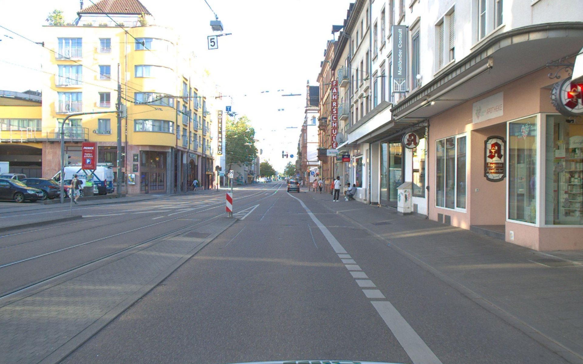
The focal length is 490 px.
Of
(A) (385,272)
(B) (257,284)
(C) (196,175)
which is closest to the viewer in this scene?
(B) (257,284)

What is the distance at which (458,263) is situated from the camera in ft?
30.0

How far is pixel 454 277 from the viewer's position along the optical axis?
8043 mm

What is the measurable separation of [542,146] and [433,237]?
372cm

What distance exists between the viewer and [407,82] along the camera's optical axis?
841 inches

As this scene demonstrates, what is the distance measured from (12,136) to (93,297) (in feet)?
179

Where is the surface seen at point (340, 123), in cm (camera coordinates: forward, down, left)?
(4860, -527, -437)

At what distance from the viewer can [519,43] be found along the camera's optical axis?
823cm

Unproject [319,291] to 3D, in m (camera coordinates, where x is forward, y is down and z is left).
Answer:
(6.80, 1.49, -0.32)

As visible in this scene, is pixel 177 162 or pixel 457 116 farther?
pixel 177 162

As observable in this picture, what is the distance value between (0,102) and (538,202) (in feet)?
203

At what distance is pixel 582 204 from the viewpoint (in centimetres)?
1073

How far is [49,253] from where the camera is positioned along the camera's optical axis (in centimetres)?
1095

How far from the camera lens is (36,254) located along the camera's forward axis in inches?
419

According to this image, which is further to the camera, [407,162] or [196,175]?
[196,175]

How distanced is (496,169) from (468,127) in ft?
4.47

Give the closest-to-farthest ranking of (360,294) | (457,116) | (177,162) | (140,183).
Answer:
(360,294) → (457,116) → (140,183) → (177,162)

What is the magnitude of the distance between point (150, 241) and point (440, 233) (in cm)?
779

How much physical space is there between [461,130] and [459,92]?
82.7 inches

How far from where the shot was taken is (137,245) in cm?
1215

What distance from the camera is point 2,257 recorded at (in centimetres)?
999

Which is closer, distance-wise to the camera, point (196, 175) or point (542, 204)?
point (542, 204)

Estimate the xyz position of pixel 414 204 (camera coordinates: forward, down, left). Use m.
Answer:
(20.32, 1.01, -4.92)
